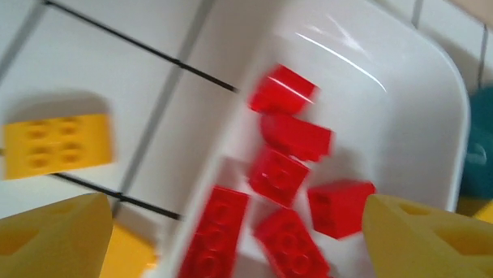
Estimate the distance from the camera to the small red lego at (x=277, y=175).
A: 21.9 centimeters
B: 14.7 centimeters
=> A
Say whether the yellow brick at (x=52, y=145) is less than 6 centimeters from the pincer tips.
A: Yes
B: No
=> B
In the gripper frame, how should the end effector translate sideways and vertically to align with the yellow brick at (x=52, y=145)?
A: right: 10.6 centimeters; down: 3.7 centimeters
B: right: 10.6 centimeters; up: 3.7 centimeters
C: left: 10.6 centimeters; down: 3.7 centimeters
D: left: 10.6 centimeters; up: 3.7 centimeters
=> C
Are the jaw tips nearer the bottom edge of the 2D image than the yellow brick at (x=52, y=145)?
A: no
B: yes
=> B
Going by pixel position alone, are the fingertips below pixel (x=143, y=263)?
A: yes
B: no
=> B
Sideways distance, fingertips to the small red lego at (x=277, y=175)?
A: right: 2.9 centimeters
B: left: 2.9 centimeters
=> A
